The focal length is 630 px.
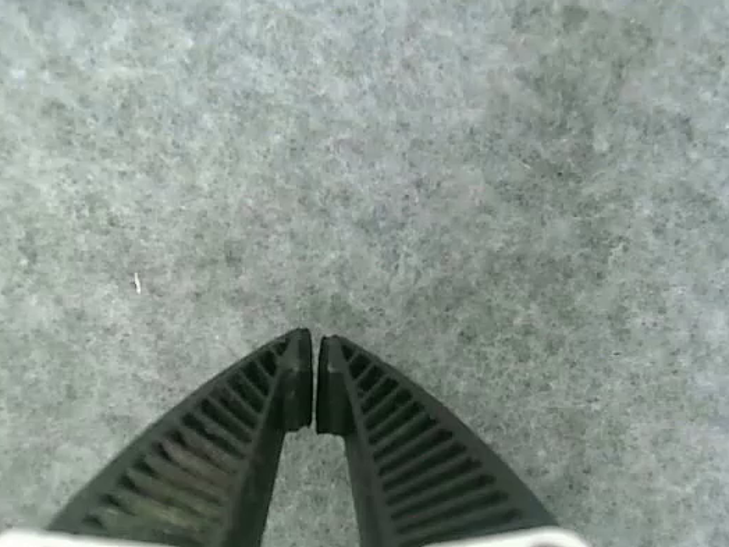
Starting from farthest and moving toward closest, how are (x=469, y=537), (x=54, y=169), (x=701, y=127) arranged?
(x=701, y=127) > (x=54, y=169) > (x=469, y=537)

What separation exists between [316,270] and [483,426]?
5.1 centimetres

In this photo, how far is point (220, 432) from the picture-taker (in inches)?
3.87

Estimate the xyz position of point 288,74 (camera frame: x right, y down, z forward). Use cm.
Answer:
(-1.7, -4.4, 13.7)

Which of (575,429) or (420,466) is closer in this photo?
(420,466)

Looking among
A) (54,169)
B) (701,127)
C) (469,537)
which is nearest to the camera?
(469,537)

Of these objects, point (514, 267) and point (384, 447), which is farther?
point (514, 267)

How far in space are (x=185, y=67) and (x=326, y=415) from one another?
79mm

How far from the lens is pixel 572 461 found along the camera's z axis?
14.6 centimetres

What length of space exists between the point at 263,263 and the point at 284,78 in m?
0.041

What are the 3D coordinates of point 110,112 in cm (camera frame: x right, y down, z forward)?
(-5.4, -3.4, 13.1)

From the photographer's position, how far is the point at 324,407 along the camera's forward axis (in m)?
0.119

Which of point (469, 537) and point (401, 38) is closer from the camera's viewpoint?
point (469, 537)

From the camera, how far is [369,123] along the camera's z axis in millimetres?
139

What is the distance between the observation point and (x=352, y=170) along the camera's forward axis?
0.455 feet

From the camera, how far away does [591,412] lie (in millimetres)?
147

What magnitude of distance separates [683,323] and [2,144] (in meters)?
0.155

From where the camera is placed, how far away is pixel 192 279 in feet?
0.438

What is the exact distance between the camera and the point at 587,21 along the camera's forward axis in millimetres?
147

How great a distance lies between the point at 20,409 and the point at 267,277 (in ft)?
0.186

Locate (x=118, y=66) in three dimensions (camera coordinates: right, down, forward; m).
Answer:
(-0.052, -0.044, 0.132)

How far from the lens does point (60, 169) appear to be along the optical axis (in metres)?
0.130

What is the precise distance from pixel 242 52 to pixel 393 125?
37 millimetres
